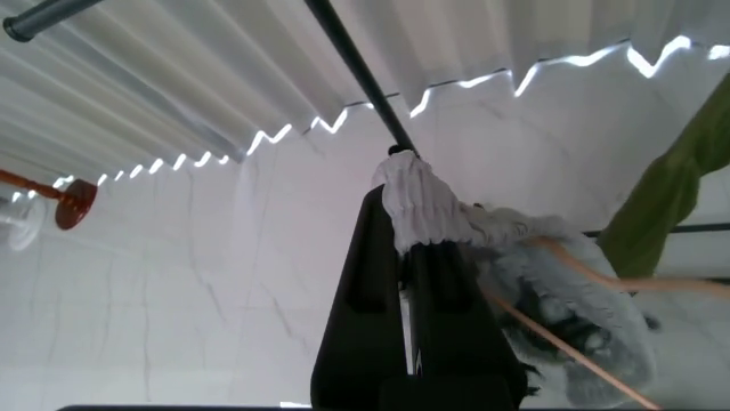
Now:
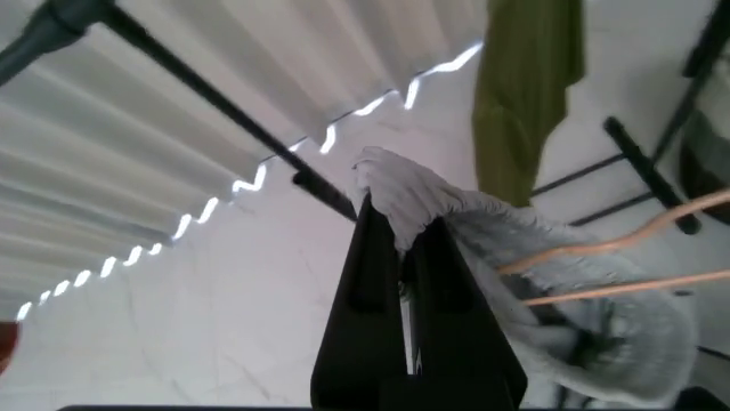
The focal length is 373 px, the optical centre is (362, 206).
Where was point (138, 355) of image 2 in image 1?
[185, 250]
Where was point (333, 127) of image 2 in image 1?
[430, 92]
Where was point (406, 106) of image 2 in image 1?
[516, 92]
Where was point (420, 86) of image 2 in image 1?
[537, 73]
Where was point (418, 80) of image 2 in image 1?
[538, 67]
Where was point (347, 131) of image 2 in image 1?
[442, 101]
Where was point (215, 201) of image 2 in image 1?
[289, 127]
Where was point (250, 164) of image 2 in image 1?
[334, 106]
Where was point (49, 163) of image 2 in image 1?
[153, 52]
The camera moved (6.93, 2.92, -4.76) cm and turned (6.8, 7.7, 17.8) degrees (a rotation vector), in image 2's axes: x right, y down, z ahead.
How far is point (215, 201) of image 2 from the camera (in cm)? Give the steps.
In image 1: (289, 127)
Lens distortion: small
Corrected for the turn = (289, 127) rotated by (-6.8, -7.7, -17.8) degrees = (223, 204)
Parallax in x = 223 - 215 = 8 px, too small to triangulate
Depth by eye: about 181.4 cm
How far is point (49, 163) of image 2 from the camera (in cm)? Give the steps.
In image 1: (153, 52)
Lens distortion: small
Corrected for the turn = (153, 52) rotated by (-6.8, -7.7, -17.8) degrees = (56, 171)
Parallax in y = 171 - 163 = 8 px, too small to triangulate
Depth by eye: about 128.0 cm
